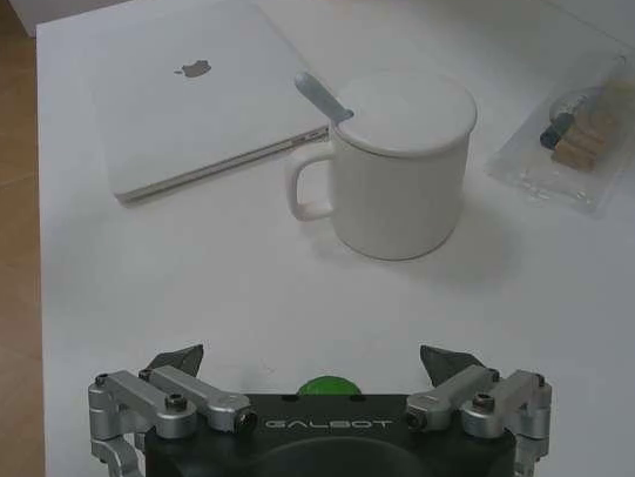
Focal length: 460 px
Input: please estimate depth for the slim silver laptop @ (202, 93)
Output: About 17.6in from the camera.
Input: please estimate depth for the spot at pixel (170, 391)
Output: About 5.5in from the camera.
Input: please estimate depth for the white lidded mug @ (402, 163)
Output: About 10.2in from the camera.
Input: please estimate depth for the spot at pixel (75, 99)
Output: About 18.8in from the camera.
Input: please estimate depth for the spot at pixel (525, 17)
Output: About 20.8in from the camera.
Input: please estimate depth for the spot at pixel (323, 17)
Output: About 22.1in from the camera.
